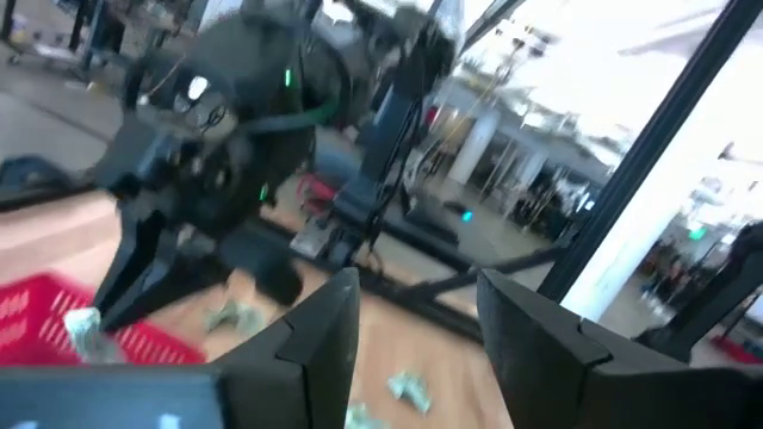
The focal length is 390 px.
How far do I need to slide sideways to line up with the red basket at (41, 297), in millimeters?
left 287 millimetres

Tell me how much farther the gripper must advance to line up with the red basket at (41, 297). Give it in millimeters.
about 169 millimetres

Up or down in my own frame, to aim at the red basket at (41, 297)?
down

